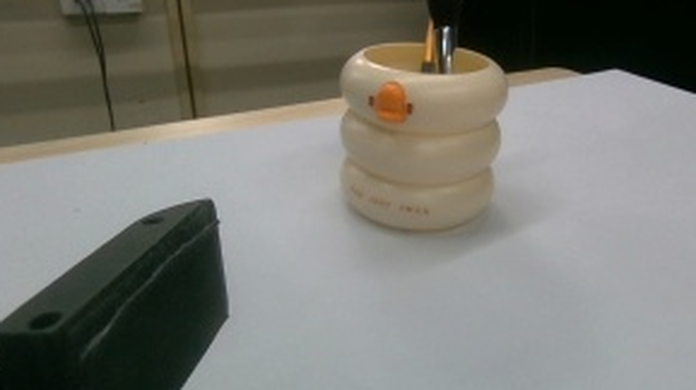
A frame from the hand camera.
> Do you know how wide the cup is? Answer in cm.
9.5 cm
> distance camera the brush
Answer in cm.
34.1 cm
